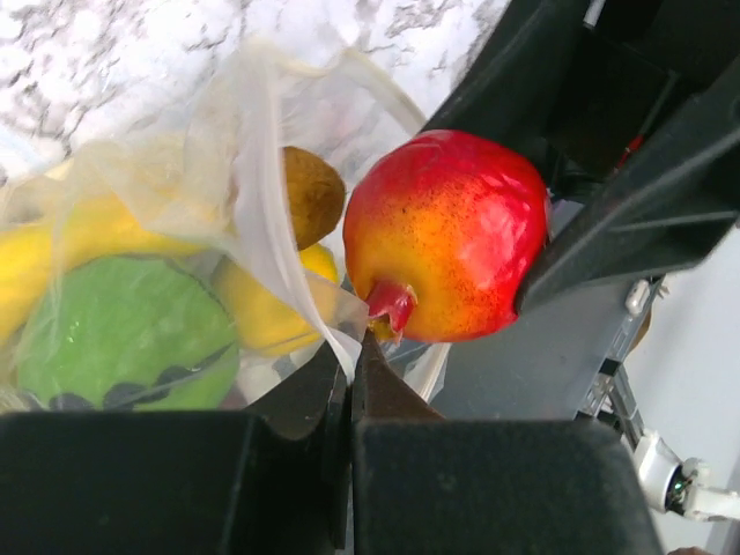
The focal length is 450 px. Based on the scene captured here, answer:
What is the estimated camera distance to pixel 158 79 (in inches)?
10.55

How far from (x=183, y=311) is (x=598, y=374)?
29.59 inches

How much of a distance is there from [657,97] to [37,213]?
288 millimetres

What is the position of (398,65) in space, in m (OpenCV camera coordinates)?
(0.021, -0.185, 0.383)

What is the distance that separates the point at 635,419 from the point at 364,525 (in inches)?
40.41

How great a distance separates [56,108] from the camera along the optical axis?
0.784 feet

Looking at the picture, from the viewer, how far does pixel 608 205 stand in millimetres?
129

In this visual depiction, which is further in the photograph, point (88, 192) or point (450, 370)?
point (450, 370)

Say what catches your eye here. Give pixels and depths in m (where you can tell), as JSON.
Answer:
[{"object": "yellow fruit", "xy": [272, 305]}, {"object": "green fruit", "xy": [121, 330], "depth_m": 0.215}]

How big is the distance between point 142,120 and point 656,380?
2.672m

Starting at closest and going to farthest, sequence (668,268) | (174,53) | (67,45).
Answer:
(668,268) < (67,45) < (174,53)

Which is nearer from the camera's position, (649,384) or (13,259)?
(13,259)

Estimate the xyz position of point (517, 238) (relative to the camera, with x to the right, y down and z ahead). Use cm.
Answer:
(4.2, -1.3, 13.1)

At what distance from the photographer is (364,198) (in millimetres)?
143

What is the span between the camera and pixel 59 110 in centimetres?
24.0

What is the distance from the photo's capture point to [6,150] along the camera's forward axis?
22.9 centimetres

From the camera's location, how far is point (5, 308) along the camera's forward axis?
8.28 inches

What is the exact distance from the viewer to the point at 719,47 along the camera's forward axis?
13.8cm
